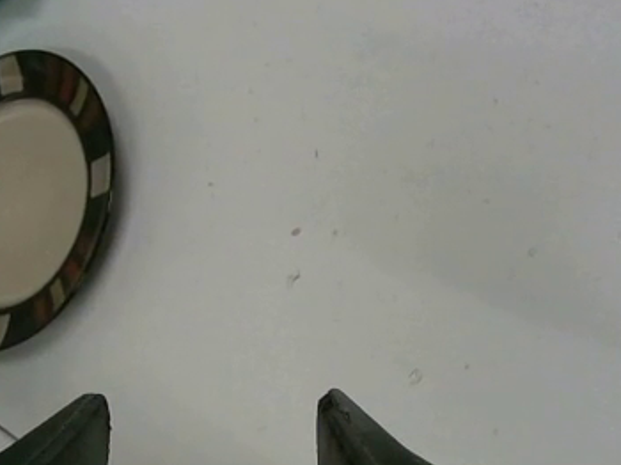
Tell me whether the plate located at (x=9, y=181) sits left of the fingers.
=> Yes
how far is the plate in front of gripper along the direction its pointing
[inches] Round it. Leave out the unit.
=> 13
